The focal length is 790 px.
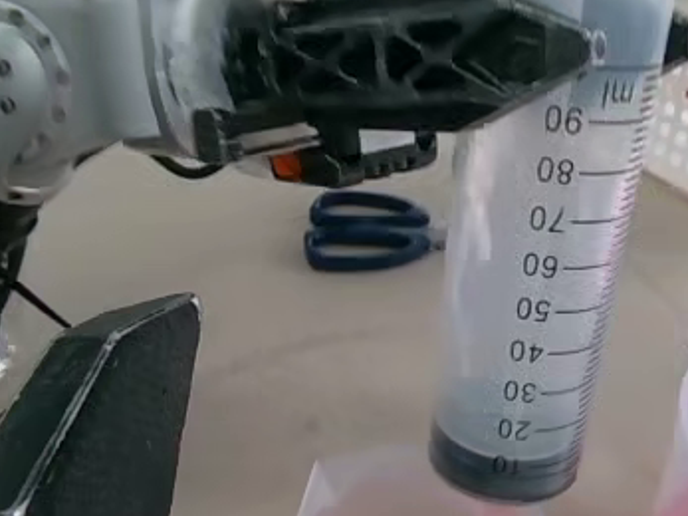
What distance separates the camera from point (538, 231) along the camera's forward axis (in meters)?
0.19

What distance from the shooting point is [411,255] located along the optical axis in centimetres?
48.1

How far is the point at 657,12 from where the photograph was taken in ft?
0.52

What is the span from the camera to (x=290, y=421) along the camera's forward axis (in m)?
0.38

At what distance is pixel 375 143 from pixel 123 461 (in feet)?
0.47

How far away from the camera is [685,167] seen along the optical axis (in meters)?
0.55

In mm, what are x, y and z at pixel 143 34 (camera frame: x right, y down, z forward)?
(-64, -71, 252)

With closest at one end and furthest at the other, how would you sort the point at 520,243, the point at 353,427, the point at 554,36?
the point at 554,36, the point at 520,243, the point at 353,427

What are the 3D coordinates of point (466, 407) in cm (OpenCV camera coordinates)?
(3.3, 4.1, 21.3)

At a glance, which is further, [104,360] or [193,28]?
[193,28]

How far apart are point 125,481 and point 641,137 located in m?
0.14

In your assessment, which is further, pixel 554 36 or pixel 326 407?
pixel 326 407

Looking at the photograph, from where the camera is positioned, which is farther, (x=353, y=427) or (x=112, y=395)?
(x=353, y=427)

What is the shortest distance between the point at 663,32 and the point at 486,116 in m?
0.04

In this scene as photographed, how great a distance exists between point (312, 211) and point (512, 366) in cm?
32.2

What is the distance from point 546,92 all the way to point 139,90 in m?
0.15

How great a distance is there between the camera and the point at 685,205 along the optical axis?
53.1 centimetres

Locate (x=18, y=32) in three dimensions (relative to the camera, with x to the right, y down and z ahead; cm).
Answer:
(-10.3, -7.1, 25.1)

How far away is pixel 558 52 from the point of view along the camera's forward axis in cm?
15.1

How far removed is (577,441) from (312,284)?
27.0 centimetres

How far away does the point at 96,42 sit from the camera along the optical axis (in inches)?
9.96

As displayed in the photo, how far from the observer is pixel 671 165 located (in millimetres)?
557

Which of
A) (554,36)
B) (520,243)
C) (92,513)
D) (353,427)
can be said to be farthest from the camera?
(353,427)
